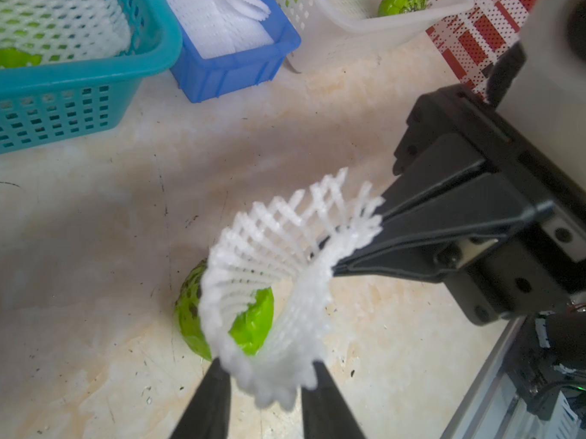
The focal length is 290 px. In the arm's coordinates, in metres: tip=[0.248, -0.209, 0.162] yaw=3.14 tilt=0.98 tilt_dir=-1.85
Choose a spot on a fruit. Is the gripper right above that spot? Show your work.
Fruit: pixel (249, 326)
Spot straight below the gripper: (188, 365)
Offset right in the image ≈ 0.025 m
Offset up in the image ≈ 0.021 m
Image right, in the arm's axes = (cos(yaw), sin(yaw)) = (cos(3.14), sin(3.14)) = (-1.000, 0.002)
Image up, in the arm's axes = (-sin(yaw), cos(yaw)) = (-0.002, -1.000)
Move = offset right * image right + offset up * image up = 0.025 * (-1.000, 0.002) + 0.021 * (-0.002, -1.000) = (-0.025, -0.021) m
New position = tip + move = (0.248, -0.209) + (-0.025, -0.021) = (0.223, -0.230) m
Distance to move = sqrt((-0.025)^2 + (-0.021)^2) = 0.033 m
Lined up (within 0.02 m)? 0.033 >= 0.02, so no
